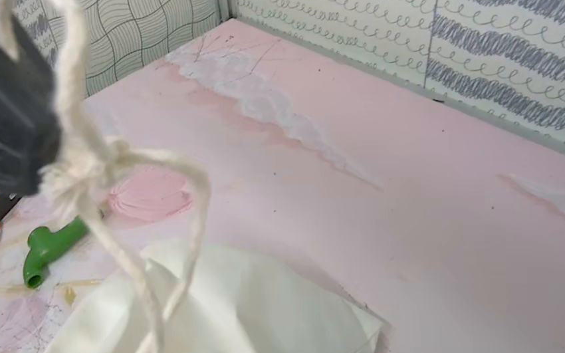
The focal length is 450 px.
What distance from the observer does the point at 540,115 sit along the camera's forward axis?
0.577m

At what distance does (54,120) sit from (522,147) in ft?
1.820

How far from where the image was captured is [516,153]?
0.543 metres

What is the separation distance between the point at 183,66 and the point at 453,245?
458 mm

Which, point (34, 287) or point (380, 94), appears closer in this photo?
point (34, 287)

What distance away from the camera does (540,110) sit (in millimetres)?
574

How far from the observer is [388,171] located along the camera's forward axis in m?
0.533

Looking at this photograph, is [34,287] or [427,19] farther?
[427,19]

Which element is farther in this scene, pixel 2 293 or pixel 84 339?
pixel 2 293

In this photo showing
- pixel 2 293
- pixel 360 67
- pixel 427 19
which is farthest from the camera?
pixel 360 67

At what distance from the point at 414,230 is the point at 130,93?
0.442 meters

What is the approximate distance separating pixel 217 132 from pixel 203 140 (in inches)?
0.88

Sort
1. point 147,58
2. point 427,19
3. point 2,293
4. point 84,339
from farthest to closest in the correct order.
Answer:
point 147,58 > point 427,19 > point 2,293 > point 84,339

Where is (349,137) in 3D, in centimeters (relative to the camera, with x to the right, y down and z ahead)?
(7.2, -4.5, 57.4)

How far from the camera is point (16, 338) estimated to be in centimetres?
39.1

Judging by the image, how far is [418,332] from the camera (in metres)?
0.406

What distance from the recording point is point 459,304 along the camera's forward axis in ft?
1.391

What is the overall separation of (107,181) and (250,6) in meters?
0.812

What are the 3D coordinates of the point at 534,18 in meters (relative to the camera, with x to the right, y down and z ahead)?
(0.240, -0.151, 0.523)

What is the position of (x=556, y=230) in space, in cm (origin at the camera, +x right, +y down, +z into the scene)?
(22.7, 4.1, 47.5)

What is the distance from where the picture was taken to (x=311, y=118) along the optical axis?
1.977 feet

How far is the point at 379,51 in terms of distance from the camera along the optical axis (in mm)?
679

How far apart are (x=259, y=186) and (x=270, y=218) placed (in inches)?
1.86
